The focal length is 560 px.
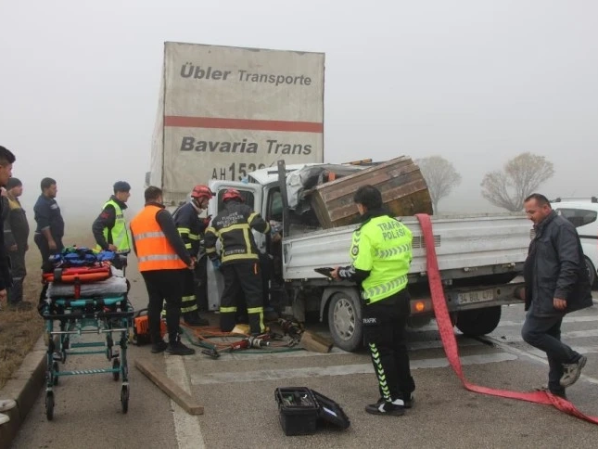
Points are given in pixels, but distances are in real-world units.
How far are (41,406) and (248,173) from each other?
4.68 metres

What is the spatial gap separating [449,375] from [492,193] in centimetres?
3112

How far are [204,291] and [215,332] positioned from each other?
93 centimetres

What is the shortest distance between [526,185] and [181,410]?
3383cm

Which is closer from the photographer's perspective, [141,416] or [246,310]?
[141,416]

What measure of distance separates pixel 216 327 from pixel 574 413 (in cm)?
448

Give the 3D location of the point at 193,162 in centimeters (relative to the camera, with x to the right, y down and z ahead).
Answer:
(-169, -99, 897)

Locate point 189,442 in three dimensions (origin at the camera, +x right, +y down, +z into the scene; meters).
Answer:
(-0.74, 1.48, 3.81)

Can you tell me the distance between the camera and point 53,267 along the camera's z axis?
433 centimetres

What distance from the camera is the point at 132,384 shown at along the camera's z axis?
508 centimetres

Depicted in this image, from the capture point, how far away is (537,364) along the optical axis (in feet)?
18.5

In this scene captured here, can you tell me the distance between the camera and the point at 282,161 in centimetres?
672

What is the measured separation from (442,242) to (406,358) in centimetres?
154

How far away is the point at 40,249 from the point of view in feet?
28.4

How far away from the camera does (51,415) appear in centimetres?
418

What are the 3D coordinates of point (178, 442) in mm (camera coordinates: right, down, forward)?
(-817, 1481, 3801)

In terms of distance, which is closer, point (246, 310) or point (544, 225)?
point (544, 225)

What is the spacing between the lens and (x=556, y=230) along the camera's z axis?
439 centimetres

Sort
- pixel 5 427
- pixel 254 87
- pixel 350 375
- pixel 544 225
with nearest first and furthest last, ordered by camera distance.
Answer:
pixel 5 427 < pixel 544 225 < pixel 350 375 < pixel 254 87

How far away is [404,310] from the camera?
4.35 meters

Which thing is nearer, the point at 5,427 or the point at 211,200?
the point at 5,427

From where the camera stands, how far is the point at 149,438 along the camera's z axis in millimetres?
3898

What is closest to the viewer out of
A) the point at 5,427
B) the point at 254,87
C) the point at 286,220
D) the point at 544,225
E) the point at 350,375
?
the point at 5,427
